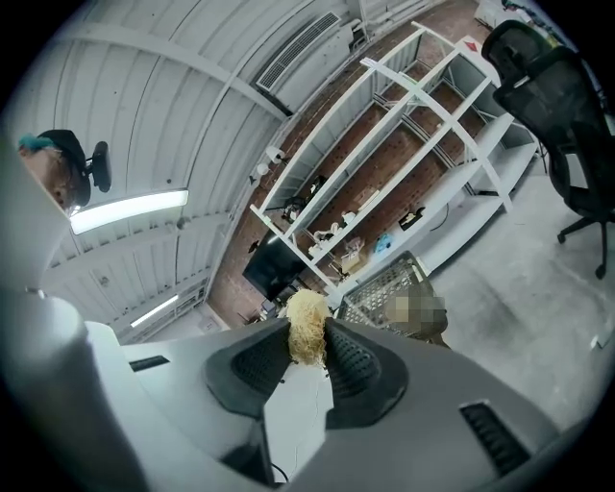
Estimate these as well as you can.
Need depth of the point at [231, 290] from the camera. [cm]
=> Roughly 310.4cm.
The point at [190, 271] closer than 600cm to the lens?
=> yep
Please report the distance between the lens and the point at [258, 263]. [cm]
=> Looks like 201.2cm.
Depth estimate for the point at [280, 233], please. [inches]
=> Around 60.9in.
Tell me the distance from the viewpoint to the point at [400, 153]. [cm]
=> It's roughly 138.7cm from the lens.
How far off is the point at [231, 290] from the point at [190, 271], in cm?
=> That's roughly 103.7cm.
